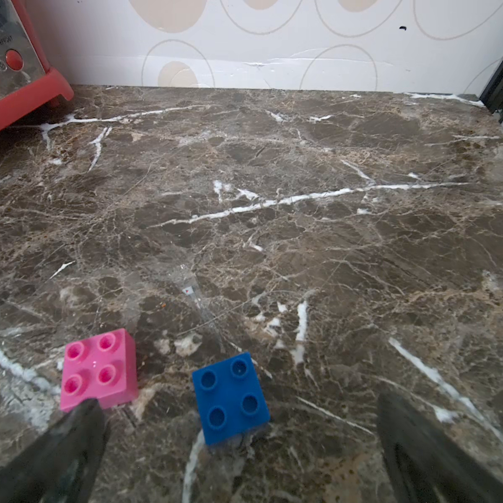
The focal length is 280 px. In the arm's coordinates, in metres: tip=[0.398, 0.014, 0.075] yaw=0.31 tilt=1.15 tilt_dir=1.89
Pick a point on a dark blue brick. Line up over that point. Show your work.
Dark blue brick: pixel (229, 398)
Where the gripper would land: (242, 434)
Gap right in the picture ≈ -0.006 m
Gap up in the picture ≈ 0.014 m
Picture right, in the arm's axes = (cos(yaw), sin(yaw)) = (cos(0.31), sin(0.31)) = (0.952, 0.305)
Picture up, in the arm's axes = (-sin(yaw), cos(yaw)) = (-0.305, 0.952)
Move = gap right * picture right + gap up * picture up = -0.006 * (0.952, 0.305) + 0.014 * (-0.305, 0.952) = (-0.010, 0.011) m
Goal = tip + move = (0.398, 0.014) + (-0.010, 0.011) = (0.388, 0.025) m
Distance to move = sqrt((-0.010)^2 + 0.011^2) = 0.015 m
Lined up before the move (within 0.02 m)? 0.015 < 0.02, so yes
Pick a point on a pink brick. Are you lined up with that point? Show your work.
Pink brick: pixel (99, 369)
Where the gripper would land: (242, 434)
Gap right in the picture ≈ -0.072 m
Gap up in the picture ≈ 0.025 m
Picture right, in the arm's axes = (cos(yaw), sin(yaw)) = (cos(0.31), sin(0.31)) = (0.952, 0.305)
Picture up, in the arm's axes = (-sin(yaw), cos(yaw)) = (-0.305, 0.952)
Move = gap right * picture right + gap up * picture up = -0.072 * (0.952, 0.305) + 0.025 * (-0.305, 0.952) = (-0.076, 0.002) m
Goal = tip + move = (0.398, 0.014) + (-0.076, 0.002) = (0.322, 0.016) m
Distance to move = sqrt((-0.076)^2 + 0.002^2) = 0.076 m
Lined up (within 0.02 m)? 0.076 >= 0.02, so no
